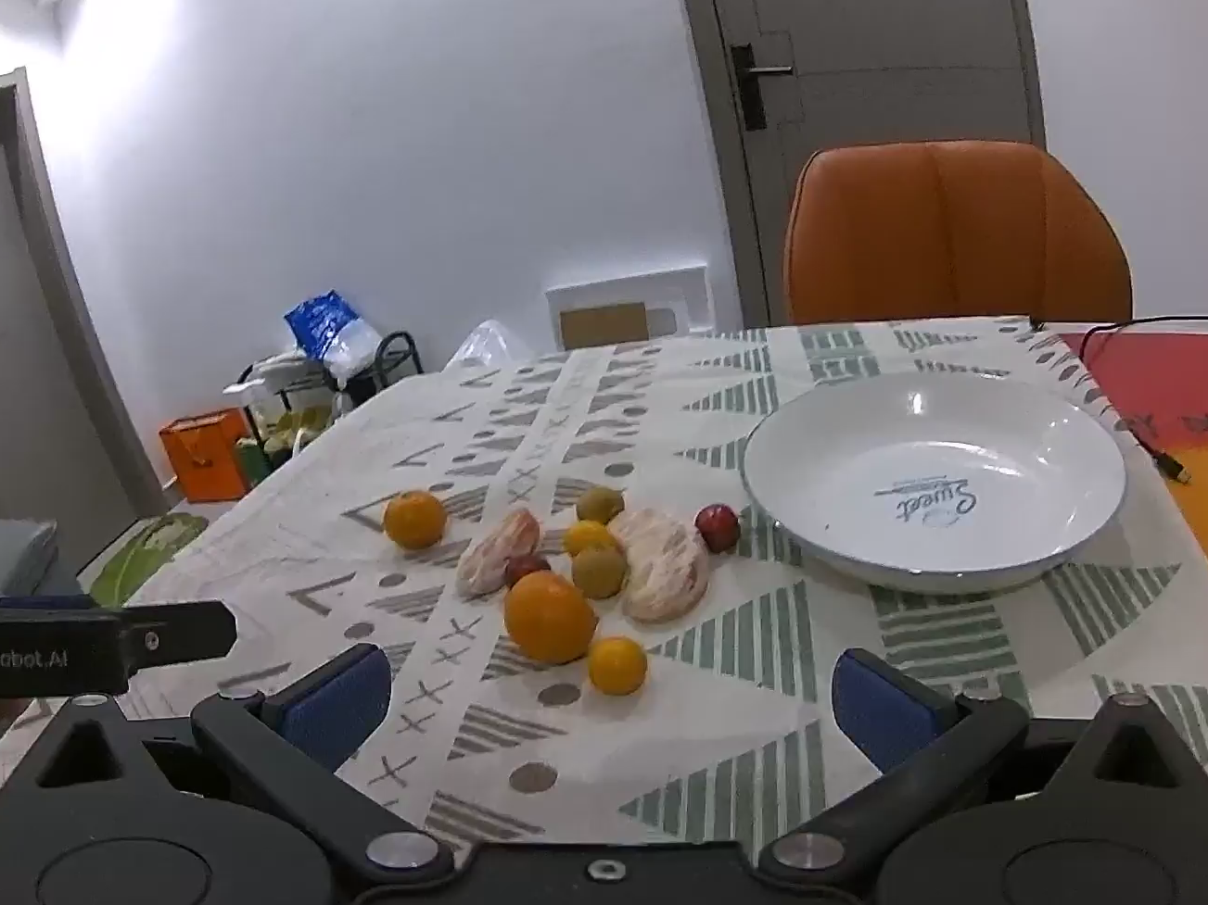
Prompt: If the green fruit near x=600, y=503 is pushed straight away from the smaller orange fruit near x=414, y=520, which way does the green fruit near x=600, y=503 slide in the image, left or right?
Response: Right

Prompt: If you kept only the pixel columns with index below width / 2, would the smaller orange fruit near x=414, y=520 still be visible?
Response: Yes

